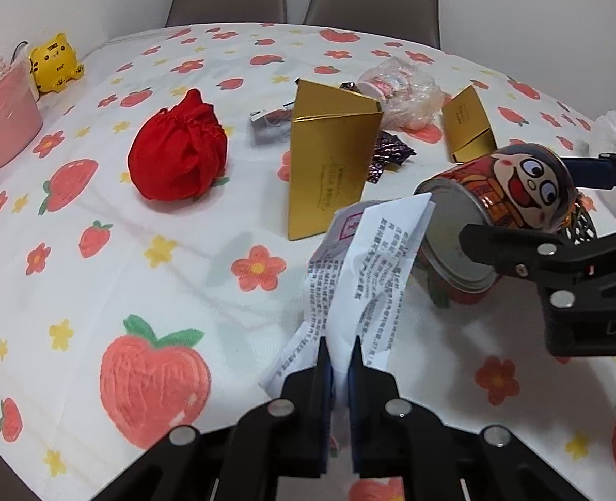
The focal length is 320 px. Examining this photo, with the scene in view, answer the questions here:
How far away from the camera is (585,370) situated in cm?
16.0

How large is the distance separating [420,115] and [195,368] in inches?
11.78

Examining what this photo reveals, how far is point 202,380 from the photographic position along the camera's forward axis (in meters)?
0.164

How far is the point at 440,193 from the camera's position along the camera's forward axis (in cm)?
13.6

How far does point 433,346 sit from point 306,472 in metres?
0.139

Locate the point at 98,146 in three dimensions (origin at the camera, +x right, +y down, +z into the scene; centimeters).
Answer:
(-24.3, -12.1, 29.3)

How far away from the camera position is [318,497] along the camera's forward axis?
0.128m

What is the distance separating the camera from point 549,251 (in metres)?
0.083

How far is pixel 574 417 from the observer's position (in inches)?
5.53

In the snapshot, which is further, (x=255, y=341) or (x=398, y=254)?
(x=255, y=341)

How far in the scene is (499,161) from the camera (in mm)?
134

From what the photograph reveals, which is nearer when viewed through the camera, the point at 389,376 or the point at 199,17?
the point at 389,376

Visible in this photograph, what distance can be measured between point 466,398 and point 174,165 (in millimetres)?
239

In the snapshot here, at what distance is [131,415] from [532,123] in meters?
0.571

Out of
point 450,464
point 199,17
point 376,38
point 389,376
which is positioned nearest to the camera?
point 450,464

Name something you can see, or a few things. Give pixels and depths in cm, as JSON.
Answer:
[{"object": "can", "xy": [452, 233], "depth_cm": 13.9}, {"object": "crumpled printed paper leaflet", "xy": [369, 264], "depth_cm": 10.2}, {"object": "flowered tablecloth", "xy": [142, 264], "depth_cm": 20.7}]

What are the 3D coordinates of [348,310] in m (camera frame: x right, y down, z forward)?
(0.013, 0.019, 0.097)

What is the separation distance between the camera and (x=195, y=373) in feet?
0.544
